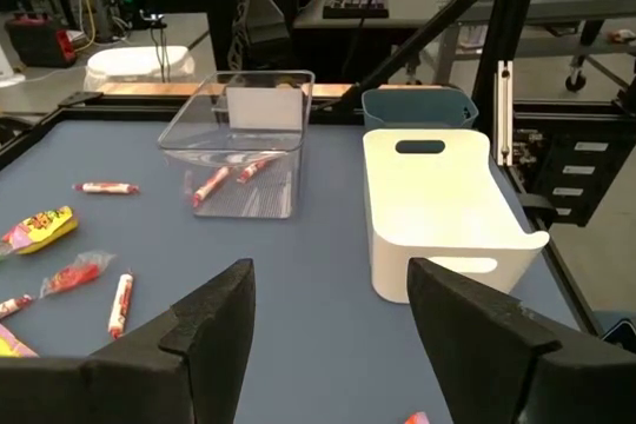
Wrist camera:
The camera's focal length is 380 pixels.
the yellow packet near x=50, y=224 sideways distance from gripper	left 11.5 inches
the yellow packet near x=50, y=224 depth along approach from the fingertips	12.0 inches
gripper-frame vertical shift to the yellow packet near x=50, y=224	down 4.0 inches
